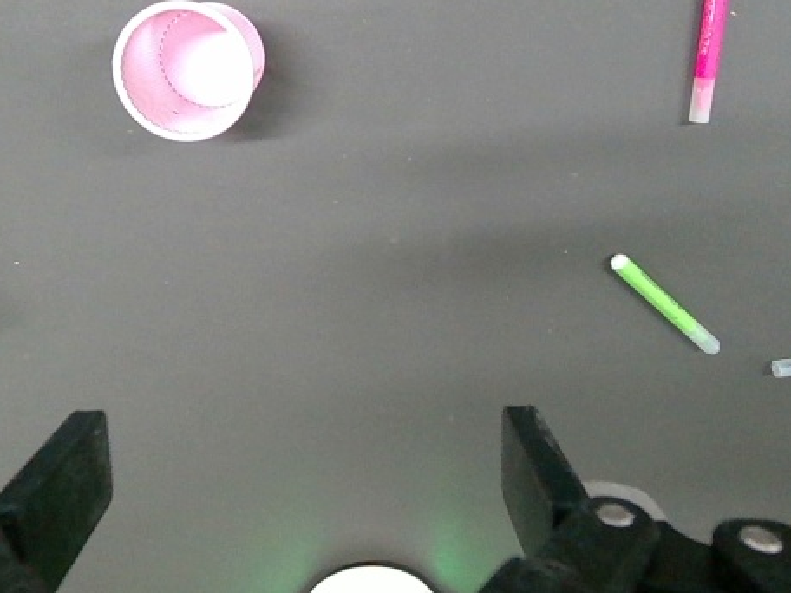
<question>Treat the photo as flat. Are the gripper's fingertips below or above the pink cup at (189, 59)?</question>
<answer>below</answer>
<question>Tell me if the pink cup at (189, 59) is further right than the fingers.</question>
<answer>no</answer>
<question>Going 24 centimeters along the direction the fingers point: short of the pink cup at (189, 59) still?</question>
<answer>yes</answer>
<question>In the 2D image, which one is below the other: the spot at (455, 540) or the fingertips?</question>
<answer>the spot at (455, 540)</answer>
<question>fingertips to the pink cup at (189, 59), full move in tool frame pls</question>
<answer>11.4 centimeters to the left; 13.7 centimeters up; 36.8 centimeters forward</answer>
